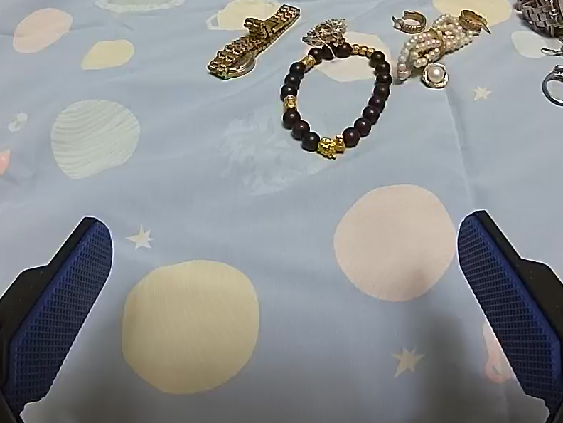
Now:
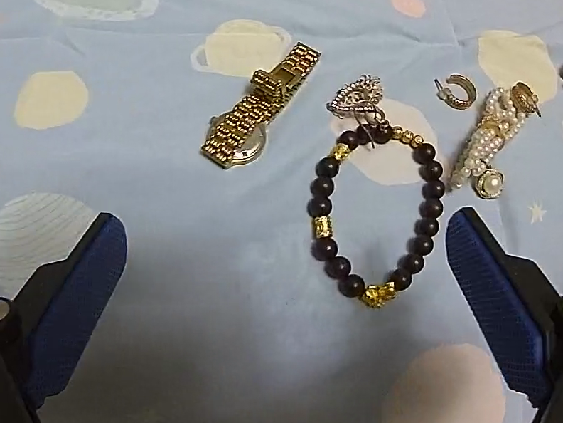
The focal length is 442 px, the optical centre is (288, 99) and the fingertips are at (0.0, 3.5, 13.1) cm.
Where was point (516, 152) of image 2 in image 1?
[464, 56]
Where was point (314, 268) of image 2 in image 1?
[284, 134]
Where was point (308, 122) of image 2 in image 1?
[288, 49]
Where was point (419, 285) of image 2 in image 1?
[369, 142]
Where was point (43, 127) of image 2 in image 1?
[100, 68]
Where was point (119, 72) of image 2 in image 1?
[156, 36]
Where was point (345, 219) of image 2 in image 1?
[309, 101]
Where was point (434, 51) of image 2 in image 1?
[394, 0]
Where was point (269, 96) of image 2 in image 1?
[258, 35]
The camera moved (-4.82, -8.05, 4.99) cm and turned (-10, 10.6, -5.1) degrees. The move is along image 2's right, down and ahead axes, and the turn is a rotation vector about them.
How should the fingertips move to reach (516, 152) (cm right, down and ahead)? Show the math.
Match in image 1: (464, 56)
Lens distortion: large, but it mostly cancels out here
Corrected for the turn = (464, 56) rotated by (10, -10.6, 5.1) degrees = (385, -7)
Shift in y = -7 − 152 = -159 px
Pixels from centre = -7 − 99 = -106 px
Depth = (focal length × move down − pixels from centre × move ahead) ÷ shift = (442 × (-8.05) − (-106) × 4.99) ÷ (-159) = (-3558.1 − (-528.94)) ÷ (-159) = -3029.16 ÷ (-159) = 19.1 cm
Right of the camera ≈ 10.9 cm
Down from the camera ≈ 2.5 cm
From the fingertips = (right, down, depth) − fingertips = (10.9, 2.5, 19.1) − (0.0, 3.5, 13.1) = (10.9, -1.0, 6.0) cm
Is that point where the fingertips would close? no
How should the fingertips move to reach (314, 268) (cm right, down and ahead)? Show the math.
Match in image 1: (284, 134)
Lens distortion: small
Corrected for the turn = (284, 134) rotated by (10, -10.6, 5.1) degrees = (201, 52)
Shift in y = 52 − 268 = -216 px
Pixels from centre = 52 − 99 = -47 px
Depth = (focal length × move down − pixels from centre × move ahead) ÷ shift = (442 × (-8.05) − (-47) × 4.99) ÷ (-216) = (-3558.1 − (-234.53)) ÷ (-216) = -3323.57 ÷ (-216) = 15.4 cm
Right of the camera ≈ 1.0 cm
Down from the camera ≈ 6.2 cm
From the fingertips = (right, down, depth) − fingertips = (1.0, 6.2, 15.4) − (0.0, 3.5, 13.1) = (1.0, 2.7, 2.3) cm
Is that point where the fingertips would close? no
